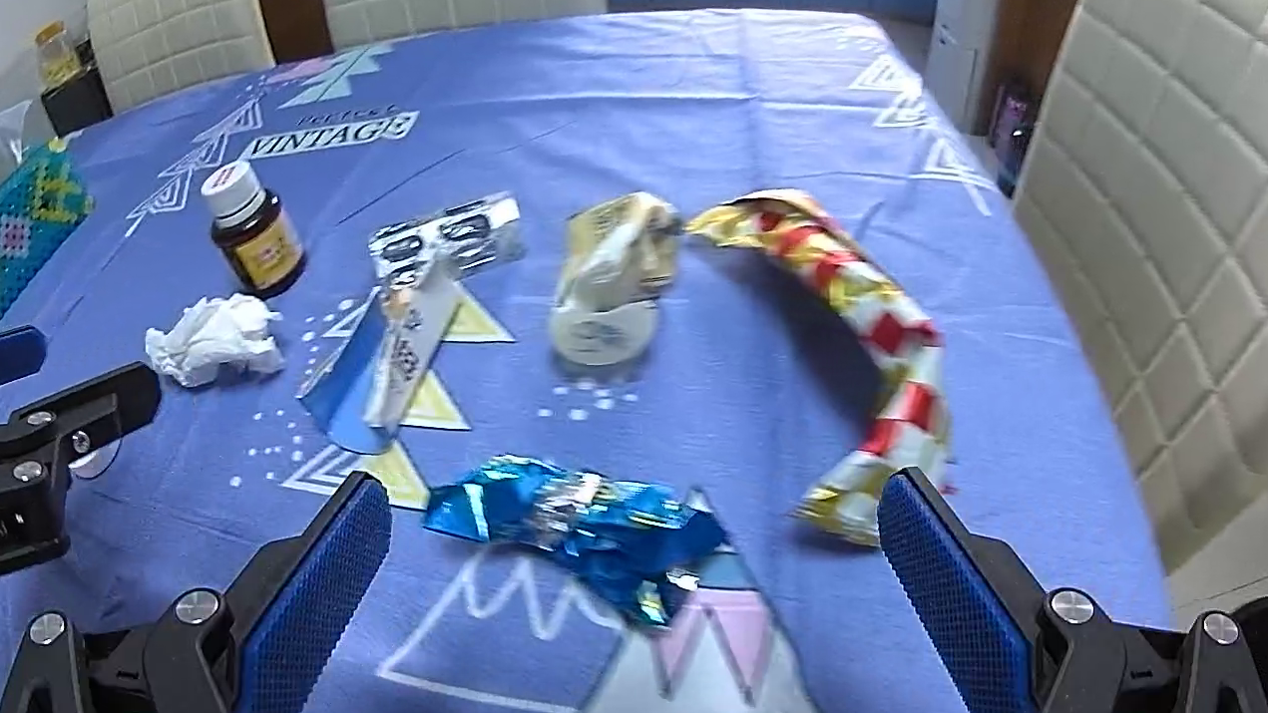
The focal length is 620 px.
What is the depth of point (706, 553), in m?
0.185
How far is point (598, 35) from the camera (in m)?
0.508
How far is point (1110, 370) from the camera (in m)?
0.381
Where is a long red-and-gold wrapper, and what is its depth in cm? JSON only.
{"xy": [914, 366], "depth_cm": 16.5}
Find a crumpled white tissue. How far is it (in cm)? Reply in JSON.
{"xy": [213, 340], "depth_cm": 22.9}
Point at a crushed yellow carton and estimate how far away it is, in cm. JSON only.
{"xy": [621, 282], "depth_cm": 22.4}
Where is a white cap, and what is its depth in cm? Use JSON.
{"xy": [232, 192], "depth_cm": 25.6}
